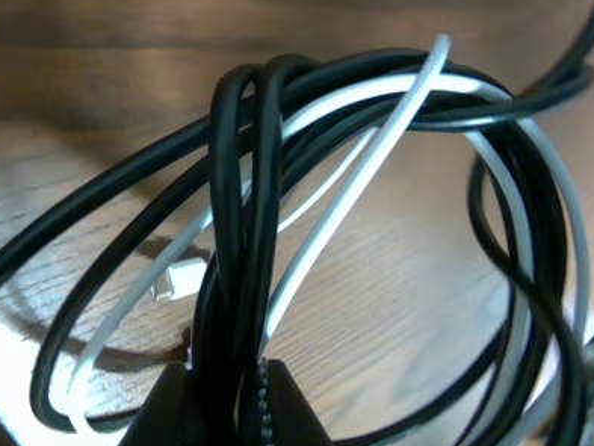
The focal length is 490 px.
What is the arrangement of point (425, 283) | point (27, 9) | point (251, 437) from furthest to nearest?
point (425, 283) > point (27, 9) > point (251, 437)

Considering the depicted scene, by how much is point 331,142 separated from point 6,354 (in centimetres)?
10.5

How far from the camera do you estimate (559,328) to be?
12.9 cm

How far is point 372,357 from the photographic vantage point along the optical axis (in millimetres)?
287

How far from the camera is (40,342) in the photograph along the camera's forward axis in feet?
0.432

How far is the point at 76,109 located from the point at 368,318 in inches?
7.54

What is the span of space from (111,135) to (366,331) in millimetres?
186

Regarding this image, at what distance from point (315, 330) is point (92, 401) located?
0.360ft

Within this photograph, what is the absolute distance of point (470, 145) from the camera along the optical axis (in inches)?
11.12

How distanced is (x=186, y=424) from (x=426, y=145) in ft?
0.670

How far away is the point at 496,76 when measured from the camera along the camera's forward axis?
0.904ft

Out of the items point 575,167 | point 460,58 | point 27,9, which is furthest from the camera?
point 575,167

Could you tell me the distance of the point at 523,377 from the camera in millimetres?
130

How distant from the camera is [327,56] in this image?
0.579ft

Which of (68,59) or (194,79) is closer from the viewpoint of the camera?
(68,59)

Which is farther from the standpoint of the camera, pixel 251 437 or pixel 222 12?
pixel 222 12

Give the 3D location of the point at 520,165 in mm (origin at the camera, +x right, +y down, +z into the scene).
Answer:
(50, -13, 120)

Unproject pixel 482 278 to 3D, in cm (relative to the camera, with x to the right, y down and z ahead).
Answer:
(12.8, 3.9, 36.7)

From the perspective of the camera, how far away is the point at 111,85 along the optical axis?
12.1 centimetres

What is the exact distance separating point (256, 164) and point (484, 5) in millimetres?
208

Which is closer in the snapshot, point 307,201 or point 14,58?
point 14,58

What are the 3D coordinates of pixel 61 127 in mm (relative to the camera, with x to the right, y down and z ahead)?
(-59, -24, 116)

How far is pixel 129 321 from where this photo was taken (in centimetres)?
15.2
